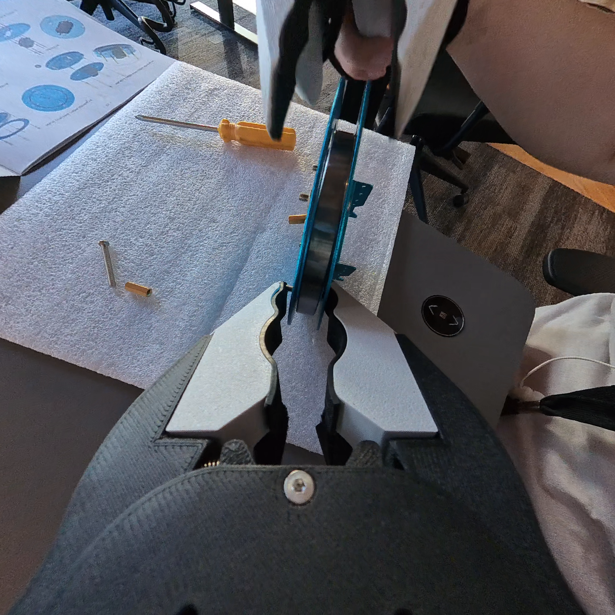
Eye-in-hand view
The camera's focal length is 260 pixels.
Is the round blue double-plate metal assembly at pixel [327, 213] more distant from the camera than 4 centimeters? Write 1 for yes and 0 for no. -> 1
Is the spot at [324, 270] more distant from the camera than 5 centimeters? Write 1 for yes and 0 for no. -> 1
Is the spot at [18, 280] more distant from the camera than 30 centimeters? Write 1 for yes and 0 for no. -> 0
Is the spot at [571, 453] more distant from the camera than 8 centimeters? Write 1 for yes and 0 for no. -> 1
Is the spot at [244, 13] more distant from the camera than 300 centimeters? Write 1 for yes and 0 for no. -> 0
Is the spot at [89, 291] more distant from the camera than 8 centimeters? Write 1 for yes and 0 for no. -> 1
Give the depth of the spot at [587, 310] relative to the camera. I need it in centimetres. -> 22.7
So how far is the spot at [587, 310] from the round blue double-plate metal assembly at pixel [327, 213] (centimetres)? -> 27.7
